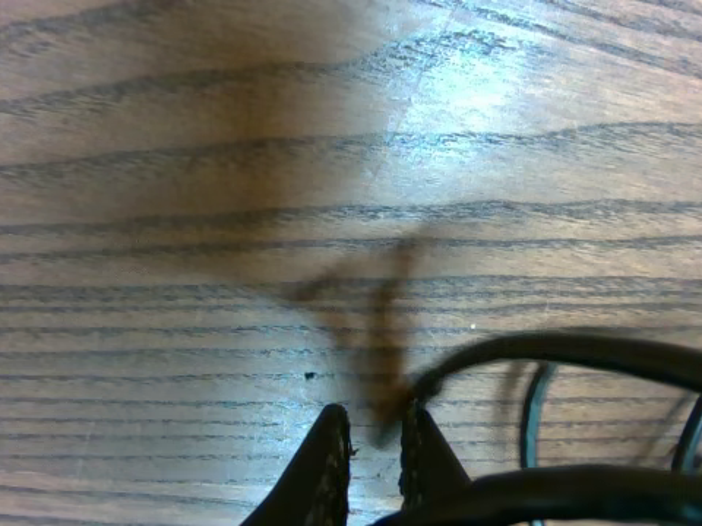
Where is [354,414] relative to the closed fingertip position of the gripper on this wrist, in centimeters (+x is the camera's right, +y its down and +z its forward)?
(-0.5, 0.4, 2.6)

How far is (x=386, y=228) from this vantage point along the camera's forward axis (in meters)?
0.106

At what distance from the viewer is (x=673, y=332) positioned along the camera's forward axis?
0.119m

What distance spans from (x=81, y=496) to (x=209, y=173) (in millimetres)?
90

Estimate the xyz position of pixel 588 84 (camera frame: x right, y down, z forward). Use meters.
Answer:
(0.051, -0.038, 0.098)

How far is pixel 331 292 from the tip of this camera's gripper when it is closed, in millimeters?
32

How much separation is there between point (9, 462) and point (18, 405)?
0.054 feet

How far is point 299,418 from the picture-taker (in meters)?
0.120

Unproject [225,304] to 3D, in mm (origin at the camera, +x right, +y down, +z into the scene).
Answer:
(-28, 9, 109)

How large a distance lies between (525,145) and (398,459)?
8.6cm

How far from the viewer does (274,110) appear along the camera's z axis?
97mm

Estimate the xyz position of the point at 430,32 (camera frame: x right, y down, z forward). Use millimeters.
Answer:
(16, -46, 94)

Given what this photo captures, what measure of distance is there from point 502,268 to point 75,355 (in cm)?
10.0

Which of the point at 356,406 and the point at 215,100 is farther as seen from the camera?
the point at 356,406

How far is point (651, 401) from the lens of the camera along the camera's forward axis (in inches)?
4.94

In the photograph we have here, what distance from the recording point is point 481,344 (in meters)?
0.117

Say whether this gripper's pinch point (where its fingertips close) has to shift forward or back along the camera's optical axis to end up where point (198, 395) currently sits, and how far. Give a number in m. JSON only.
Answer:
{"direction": "forward", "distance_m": 0.021}

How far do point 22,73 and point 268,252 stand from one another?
0.056m

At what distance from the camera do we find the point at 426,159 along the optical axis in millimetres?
101

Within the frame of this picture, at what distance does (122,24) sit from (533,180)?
0.289 feet

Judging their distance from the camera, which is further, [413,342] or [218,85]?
[413,342]

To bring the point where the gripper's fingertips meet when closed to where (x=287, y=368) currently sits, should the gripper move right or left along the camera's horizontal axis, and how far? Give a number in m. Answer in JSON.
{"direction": "left", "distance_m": 0.021}

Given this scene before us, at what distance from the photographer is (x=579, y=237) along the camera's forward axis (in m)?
0.109

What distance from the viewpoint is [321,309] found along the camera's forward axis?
111 mm
